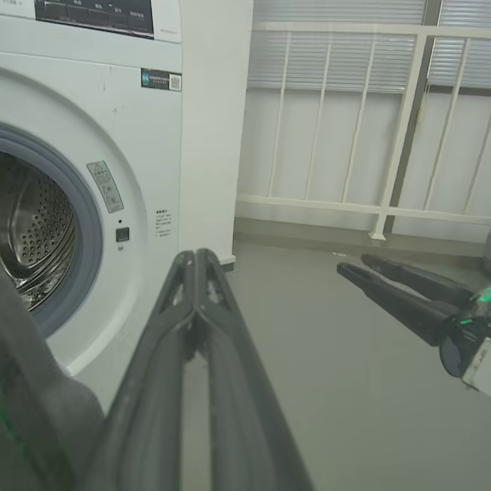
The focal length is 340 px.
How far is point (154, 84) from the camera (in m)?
0.480
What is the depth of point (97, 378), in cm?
58.0
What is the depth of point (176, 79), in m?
0.494
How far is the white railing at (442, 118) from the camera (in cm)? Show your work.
Actual span: about 75.3 cm
Edge pixels: (436, 219), (449, 27)
Span in pixels = sqrt((449 - 436)^2 + (219 - 27)^2) = 192 px
Distance = focal length * actual span / span in pixels = 340 * 75.3 / 192 = 133.3 cm
